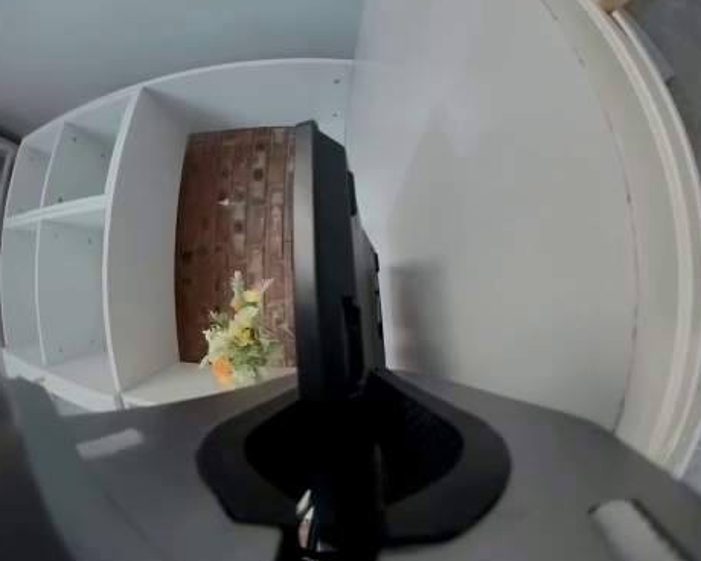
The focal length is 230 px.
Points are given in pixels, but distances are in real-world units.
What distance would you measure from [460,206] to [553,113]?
6.1 cm

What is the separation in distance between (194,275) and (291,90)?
59.1cm

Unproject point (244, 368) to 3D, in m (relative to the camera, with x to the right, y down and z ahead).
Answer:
(-0.187, 0.157, 0.383)

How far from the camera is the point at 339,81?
41.2 centimetres

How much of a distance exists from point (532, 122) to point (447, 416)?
0.102m

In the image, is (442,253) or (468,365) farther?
(442,253)

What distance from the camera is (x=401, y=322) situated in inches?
8.05

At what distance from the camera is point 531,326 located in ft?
0.221

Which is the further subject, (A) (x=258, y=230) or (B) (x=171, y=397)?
(A) (x=258, y=230)

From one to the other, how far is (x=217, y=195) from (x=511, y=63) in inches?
30.89

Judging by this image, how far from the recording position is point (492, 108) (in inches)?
2.73

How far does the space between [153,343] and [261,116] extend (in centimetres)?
65.9

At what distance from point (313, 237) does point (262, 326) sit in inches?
16.24

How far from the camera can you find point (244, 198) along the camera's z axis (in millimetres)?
653

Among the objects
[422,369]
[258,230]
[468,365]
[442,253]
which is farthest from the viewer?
[258,230]

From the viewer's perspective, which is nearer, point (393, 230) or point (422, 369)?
point (422, 369)

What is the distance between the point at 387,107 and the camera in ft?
0.644

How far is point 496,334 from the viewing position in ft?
0.280

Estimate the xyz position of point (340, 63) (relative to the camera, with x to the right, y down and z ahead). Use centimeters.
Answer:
(-2.5, -44.7, 35.9)

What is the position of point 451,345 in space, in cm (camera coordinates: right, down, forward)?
(5.6, 3.7, 12.0)

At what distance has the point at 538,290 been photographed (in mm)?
64

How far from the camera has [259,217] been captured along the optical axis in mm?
659

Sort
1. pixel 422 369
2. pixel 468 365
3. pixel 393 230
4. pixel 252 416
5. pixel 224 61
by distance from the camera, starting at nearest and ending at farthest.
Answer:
pixel 252 416
pixel 468 365
pixel 422 369
pixel 393 230
pixel 224 61
